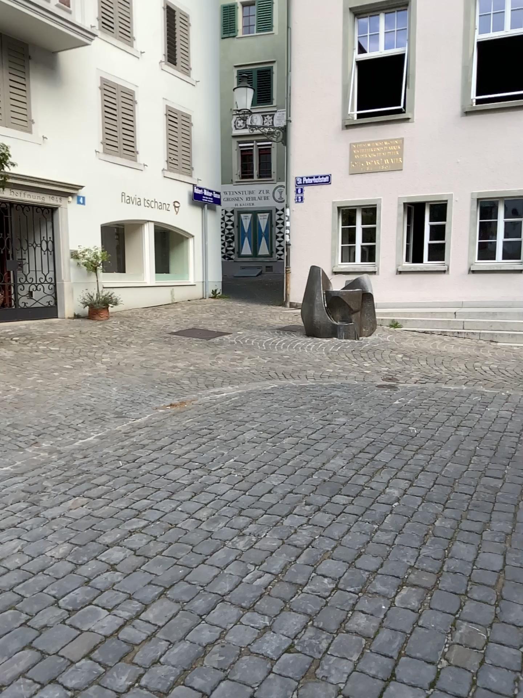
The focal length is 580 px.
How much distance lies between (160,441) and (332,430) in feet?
4.57

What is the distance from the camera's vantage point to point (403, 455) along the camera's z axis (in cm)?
417

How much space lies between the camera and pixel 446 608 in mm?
2354

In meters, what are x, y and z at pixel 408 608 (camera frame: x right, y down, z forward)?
(0.59, 1.06, 2.35)

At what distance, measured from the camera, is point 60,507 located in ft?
10.8

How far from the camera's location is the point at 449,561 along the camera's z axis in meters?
2.70

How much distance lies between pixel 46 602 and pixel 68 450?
6.50 feet

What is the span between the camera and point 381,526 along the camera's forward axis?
3.05 metres

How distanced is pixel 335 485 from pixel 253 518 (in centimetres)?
68

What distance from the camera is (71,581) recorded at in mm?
2541

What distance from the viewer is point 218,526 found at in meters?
3.06

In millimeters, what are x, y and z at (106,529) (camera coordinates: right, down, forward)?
(-818, 951, 3029)

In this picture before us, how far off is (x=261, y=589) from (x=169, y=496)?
113cm

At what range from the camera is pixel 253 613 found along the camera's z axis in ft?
7.54

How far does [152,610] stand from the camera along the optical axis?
7.59 feet

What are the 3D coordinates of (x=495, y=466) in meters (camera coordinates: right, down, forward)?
(1.58, 0.81, 3.93)
